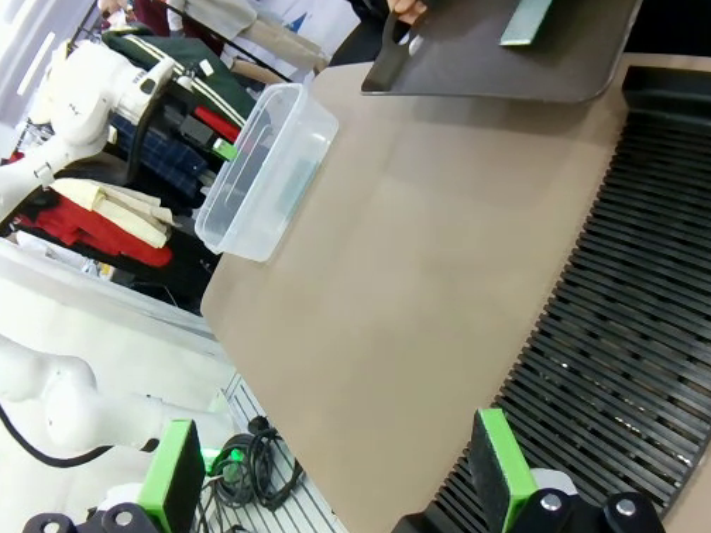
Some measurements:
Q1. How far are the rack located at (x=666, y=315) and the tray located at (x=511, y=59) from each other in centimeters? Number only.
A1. 30.8

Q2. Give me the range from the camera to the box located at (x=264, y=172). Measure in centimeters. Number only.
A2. 81.4

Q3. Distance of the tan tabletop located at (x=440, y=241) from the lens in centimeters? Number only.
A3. 58.2

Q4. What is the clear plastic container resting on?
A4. The tan tabletop

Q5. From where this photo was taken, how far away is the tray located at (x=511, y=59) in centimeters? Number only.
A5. 49.4

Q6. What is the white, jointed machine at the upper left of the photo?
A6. A robot arm

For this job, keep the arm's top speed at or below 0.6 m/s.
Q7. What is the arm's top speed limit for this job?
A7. 0.6 m/s

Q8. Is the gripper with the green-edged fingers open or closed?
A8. Open

